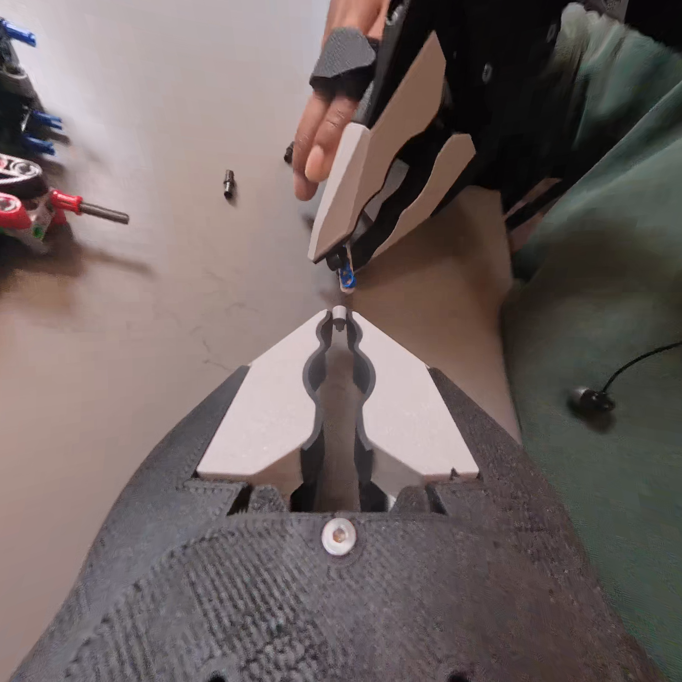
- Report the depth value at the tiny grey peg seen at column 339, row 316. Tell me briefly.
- Approximately 139 mm.
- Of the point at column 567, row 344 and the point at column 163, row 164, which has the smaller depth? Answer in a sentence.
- Pretty sure it's the point at column 163, row 164.
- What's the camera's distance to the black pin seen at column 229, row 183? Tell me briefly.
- Somewhere near 160 mm.
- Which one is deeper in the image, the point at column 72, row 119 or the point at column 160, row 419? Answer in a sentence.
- It's the point at column 72, row 119.
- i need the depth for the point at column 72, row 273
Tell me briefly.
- Somewhere near 118 mm.
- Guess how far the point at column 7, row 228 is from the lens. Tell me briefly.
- 98 mm or so.
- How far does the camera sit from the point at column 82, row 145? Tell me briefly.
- 136 mm, roughly.
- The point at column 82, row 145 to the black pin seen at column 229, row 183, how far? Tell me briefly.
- Estimated: 65 mm.
